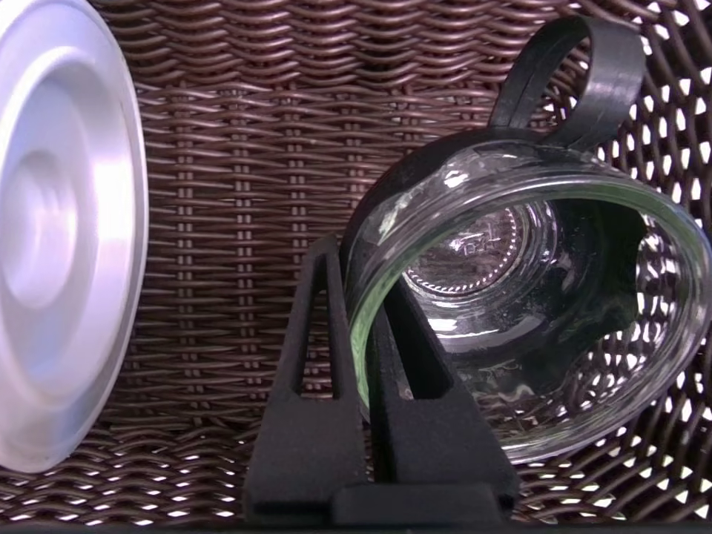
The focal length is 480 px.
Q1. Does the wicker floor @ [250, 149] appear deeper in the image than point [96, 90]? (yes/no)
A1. Yes.

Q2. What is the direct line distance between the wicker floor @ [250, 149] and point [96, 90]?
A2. 0.066 m.

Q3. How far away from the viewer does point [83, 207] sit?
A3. 0.124 m.

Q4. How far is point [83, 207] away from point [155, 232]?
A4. 0.044 m.

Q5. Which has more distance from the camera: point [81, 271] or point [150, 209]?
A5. Point [150, 209].

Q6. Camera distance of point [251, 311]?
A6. 0.172 m.

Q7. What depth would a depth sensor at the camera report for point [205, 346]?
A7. 0.168 m.

